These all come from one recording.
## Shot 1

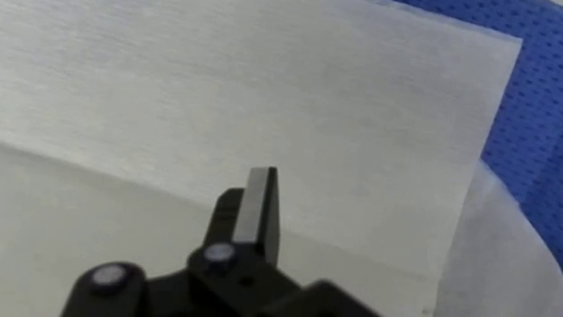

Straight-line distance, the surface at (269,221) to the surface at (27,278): 125 millimeters.
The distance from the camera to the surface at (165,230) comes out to 208 millimeters.
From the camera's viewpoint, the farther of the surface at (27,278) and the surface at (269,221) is the surface at (27,278).
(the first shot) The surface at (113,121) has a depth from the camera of 198 millimeters.
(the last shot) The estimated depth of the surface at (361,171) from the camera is 187 millimeters.
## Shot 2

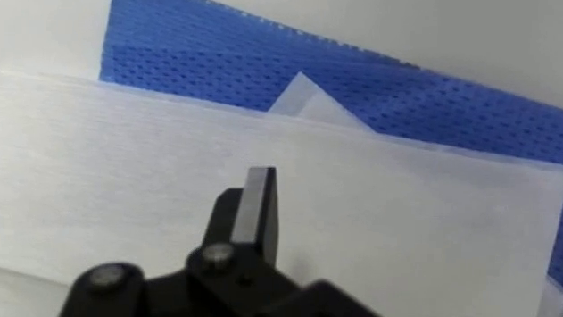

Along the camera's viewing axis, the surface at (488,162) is 178 millimeters out.
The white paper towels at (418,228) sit 192 millimeters from the camera.
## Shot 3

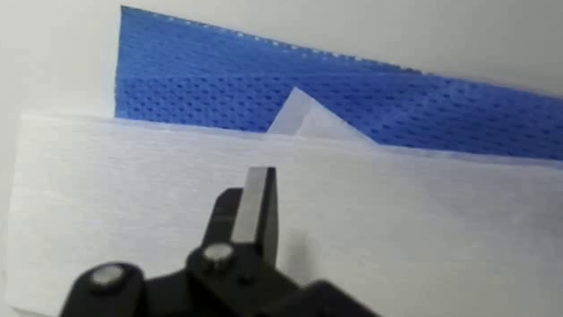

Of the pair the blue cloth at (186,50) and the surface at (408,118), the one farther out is the blue cloth at (186,50).
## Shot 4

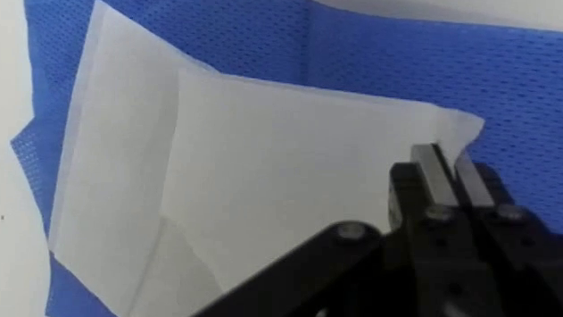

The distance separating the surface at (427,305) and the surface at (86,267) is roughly 350 millimeters.
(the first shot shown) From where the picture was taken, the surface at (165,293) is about 118 millimeters away.
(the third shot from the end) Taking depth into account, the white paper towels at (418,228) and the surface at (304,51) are 68 millimeters apart.
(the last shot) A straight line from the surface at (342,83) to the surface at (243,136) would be 61 millimeters long.
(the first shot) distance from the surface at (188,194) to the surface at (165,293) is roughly 86 millimeters
